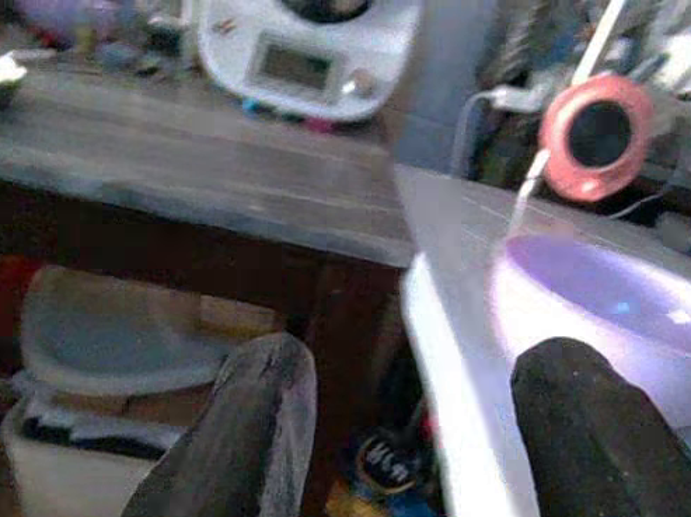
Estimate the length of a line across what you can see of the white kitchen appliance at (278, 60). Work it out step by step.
Real size ≈ 27.1 cm
Edge pixels: (202, 60), (407, 60)
Apparent size = 407 − 202 = 205 px
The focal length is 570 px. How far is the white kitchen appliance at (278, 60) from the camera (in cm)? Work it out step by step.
Distance from the camera = focal length × real size ÷ apparent size = 570 × 27.1 ÷ 205 = 75.4 cm
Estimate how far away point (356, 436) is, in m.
0.943
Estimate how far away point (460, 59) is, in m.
0.927
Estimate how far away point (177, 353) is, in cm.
91.7
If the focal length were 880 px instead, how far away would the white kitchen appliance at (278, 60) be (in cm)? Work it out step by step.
Distance from the camera = focal length × real size ÷ apparent size = 880 × 27.1 ÷ 205 = 116.3 cm
